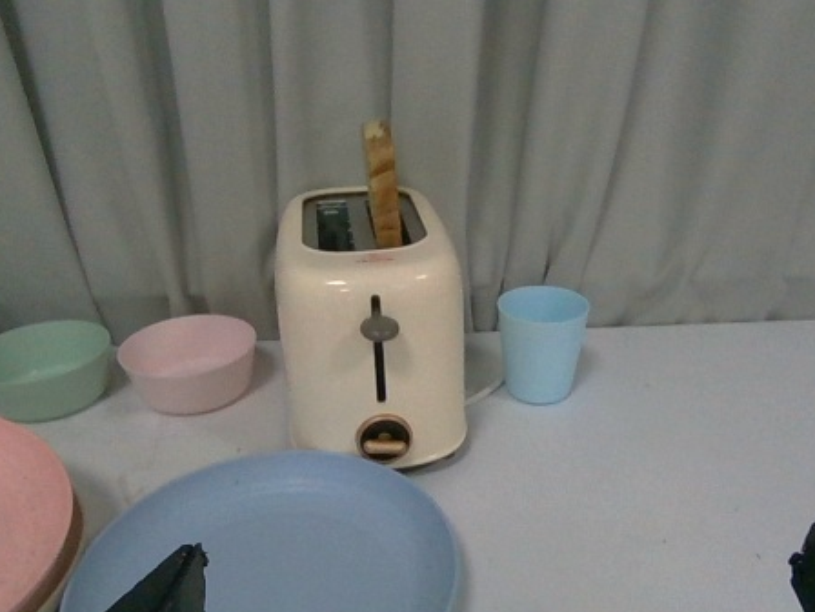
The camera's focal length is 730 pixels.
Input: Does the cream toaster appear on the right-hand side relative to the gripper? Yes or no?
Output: no
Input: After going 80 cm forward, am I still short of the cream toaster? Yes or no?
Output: no
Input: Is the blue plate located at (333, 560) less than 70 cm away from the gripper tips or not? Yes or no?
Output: yes
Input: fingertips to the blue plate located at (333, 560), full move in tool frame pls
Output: left: 6.1 cm; down: 26.2 cm; forward: 27.3 cm
